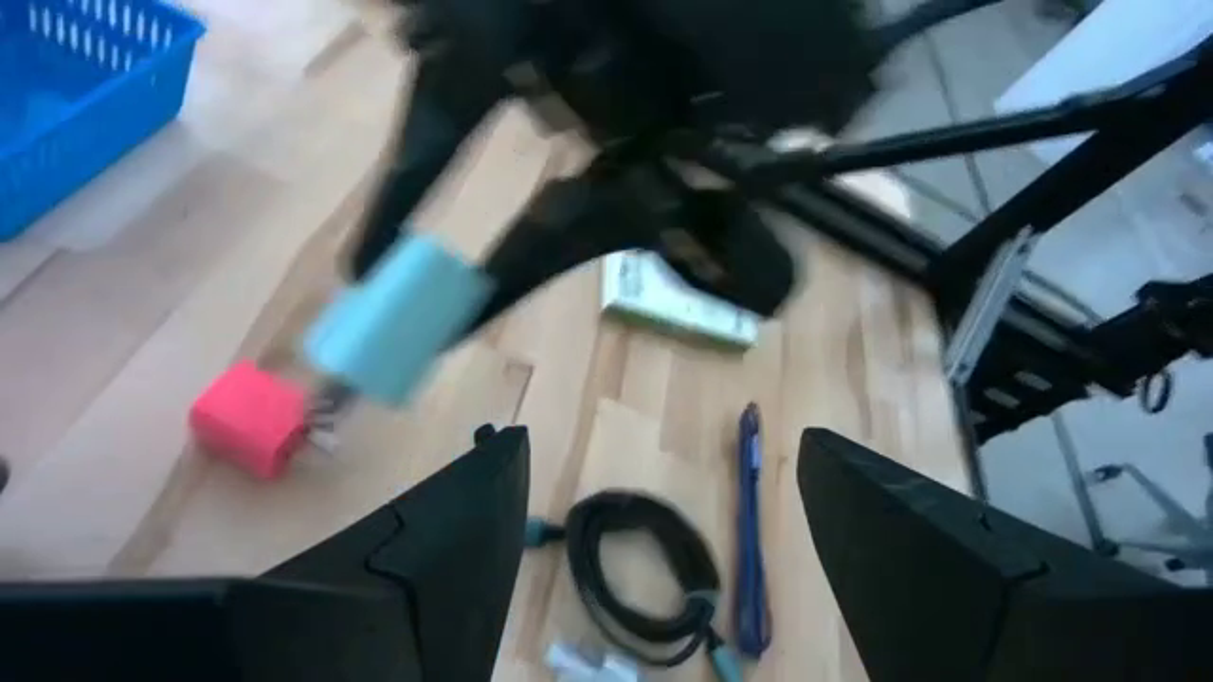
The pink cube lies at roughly 25 centimeters from the camera.
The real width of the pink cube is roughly 4 centimeters.
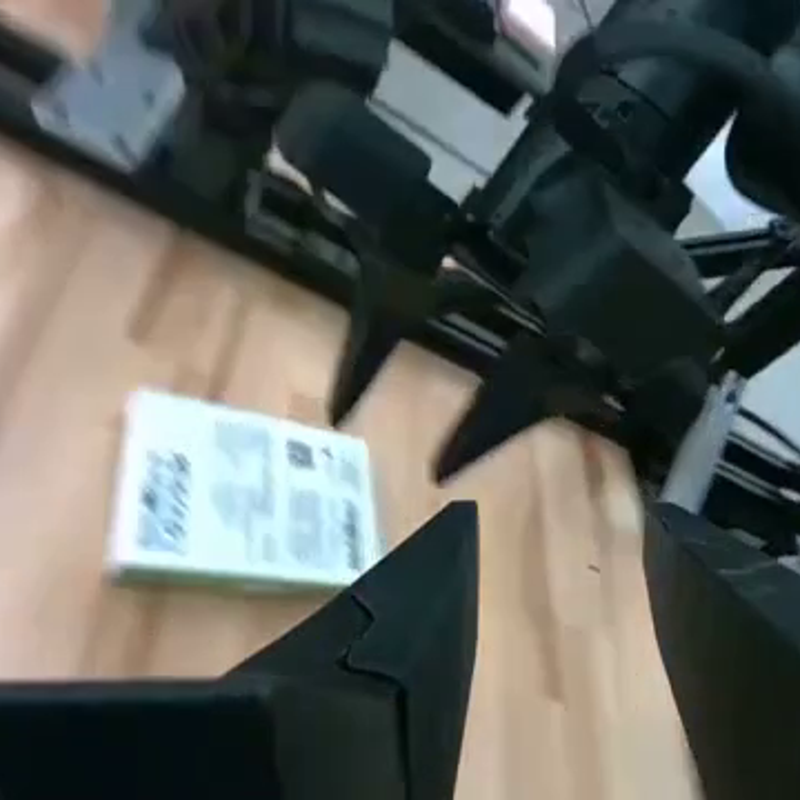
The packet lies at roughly 32 centimeters from the camera.
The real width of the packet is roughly 12 centimeters.
